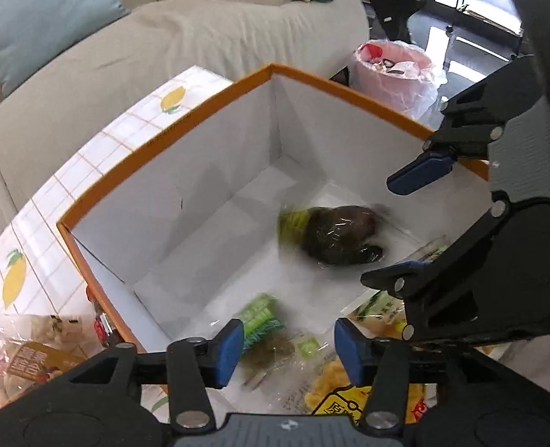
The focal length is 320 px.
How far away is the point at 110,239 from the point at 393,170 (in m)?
0.215

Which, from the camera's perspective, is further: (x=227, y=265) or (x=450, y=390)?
(x=227, y=265)

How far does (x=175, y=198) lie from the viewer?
0.244m

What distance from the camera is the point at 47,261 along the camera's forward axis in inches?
11.48

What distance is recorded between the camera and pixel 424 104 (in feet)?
2.352

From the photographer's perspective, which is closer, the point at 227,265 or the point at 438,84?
the point at 227,265

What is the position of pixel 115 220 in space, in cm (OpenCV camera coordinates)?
(-11.3, -0.4, 20.9)

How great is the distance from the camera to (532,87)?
0.316ft

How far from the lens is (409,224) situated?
25.4 centimetres

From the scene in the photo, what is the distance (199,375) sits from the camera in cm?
7.6

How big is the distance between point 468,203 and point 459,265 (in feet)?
0.348

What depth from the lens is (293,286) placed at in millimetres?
251

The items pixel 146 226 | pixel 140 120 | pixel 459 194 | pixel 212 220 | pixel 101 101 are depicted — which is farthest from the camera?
pixel 101 101

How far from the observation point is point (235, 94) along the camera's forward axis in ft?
0.765

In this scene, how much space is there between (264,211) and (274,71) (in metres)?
0.123

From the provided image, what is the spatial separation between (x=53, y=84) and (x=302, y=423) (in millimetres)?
764

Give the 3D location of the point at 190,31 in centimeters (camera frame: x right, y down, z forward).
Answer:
(-17.0, -38.3, 54.4)

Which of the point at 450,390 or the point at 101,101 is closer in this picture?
the point at 450,390

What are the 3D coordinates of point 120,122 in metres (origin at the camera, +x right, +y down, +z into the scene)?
(-0.222, -0.148, 0.411)

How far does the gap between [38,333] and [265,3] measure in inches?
31.70

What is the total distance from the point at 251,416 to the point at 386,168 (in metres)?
0.215

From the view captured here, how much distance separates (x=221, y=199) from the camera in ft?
0.960

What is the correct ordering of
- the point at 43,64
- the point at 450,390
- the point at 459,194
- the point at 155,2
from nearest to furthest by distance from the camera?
the point at 450,390
the point at 459,194
the point at 43,64
the point at 155,2
